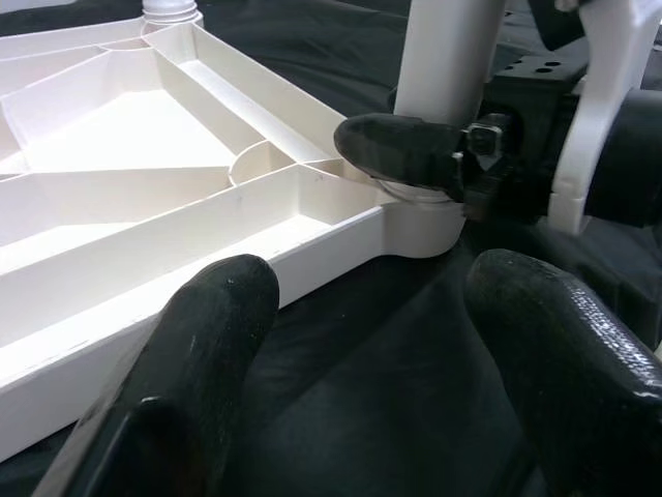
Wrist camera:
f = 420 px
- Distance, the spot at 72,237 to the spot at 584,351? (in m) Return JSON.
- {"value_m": 0.208}
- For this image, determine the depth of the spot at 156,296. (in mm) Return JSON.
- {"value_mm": 170}
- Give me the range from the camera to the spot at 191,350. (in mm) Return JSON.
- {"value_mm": 61}
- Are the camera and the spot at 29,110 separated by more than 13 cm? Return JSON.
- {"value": true}
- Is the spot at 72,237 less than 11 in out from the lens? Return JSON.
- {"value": true}
